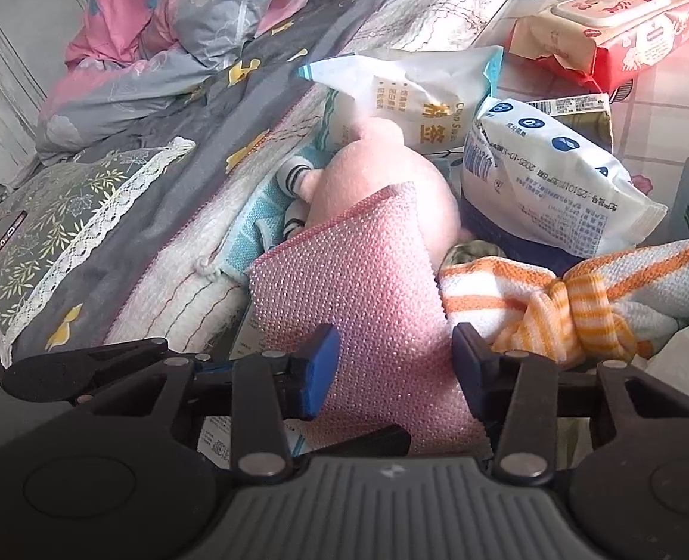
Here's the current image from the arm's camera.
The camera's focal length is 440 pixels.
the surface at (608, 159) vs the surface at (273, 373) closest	surface at (273, 373)
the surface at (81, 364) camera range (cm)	16.0
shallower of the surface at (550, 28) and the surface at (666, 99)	surface at (666, 99)
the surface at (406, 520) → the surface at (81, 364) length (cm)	16.1
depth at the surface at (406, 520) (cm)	4.9
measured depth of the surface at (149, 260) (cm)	31.5
